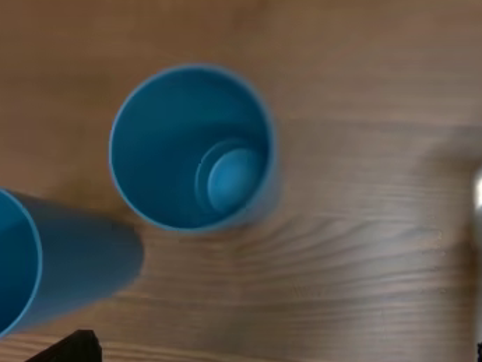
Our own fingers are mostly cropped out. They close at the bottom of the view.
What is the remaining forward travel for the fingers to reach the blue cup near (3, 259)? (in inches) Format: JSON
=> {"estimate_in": 7.9}
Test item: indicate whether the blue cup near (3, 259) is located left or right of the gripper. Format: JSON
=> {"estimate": "left"}
